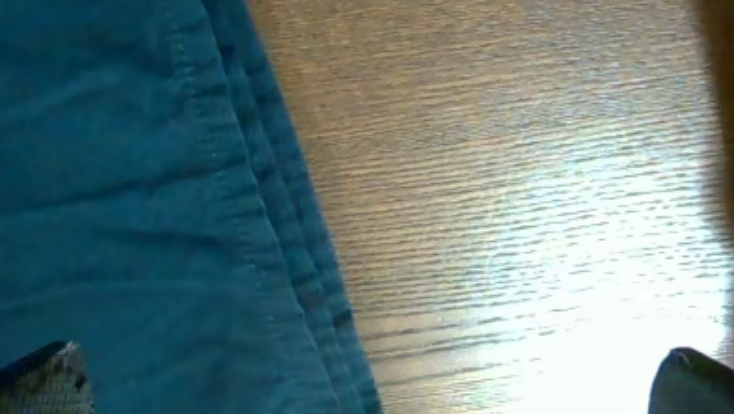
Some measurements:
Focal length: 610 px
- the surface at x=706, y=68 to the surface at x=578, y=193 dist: 2 inches.
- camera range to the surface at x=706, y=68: 7 inches.
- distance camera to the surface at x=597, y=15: 7 inches.
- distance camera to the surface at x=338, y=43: 7 inches.
